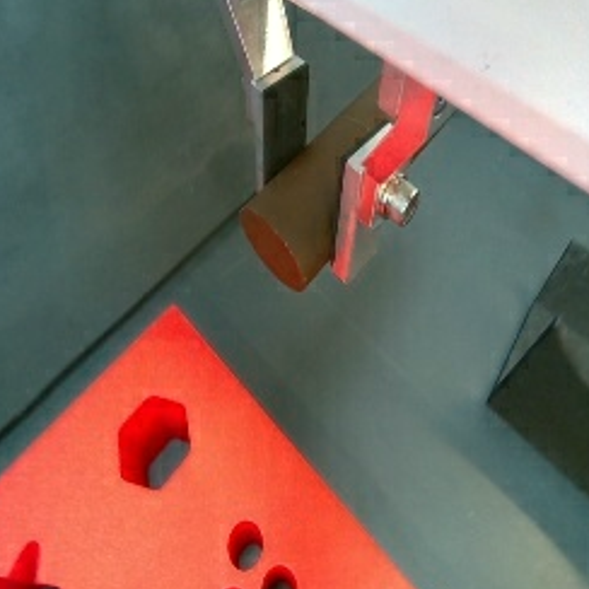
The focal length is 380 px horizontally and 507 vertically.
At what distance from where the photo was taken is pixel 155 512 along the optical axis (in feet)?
0.54

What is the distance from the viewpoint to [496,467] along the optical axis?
0.757ft

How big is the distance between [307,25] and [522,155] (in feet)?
0.73

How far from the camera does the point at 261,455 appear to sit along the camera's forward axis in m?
0.18

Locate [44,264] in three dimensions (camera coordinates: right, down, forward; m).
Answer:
(-0.155, -0.014, 0.230)

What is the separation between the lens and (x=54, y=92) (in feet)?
0.75

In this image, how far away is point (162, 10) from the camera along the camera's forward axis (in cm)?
26.3

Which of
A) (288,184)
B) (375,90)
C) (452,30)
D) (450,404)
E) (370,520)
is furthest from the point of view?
(450,404)

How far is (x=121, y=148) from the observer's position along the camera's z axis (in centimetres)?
25.2

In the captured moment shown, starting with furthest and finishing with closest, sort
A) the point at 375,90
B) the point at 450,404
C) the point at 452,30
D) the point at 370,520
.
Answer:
the point at 450,404
the point at 370,520
the point at 375,90
the point at 452,30

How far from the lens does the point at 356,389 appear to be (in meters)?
0.25

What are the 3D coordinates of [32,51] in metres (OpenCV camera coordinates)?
(-0.156, -0.109, 0.221)

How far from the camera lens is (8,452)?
22.2cm

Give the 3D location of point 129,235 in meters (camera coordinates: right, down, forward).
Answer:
(-0.114, -0.031, 0.258)

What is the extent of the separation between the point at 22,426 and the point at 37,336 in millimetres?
42

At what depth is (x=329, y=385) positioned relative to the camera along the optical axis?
25.0 centimetres

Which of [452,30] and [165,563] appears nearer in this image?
[452,30]

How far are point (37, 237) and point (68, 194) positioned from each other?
2.7cm

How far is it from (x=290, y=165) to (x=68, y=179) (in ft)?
0.54

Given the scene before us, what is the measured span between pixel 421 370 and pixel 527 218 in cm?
15.8

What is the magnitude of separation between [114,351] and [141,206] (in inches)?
3.03

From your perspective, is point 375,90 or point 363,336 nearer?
point 375,90

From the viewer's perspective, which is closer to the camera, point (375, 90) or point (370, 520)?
point (375, 90)
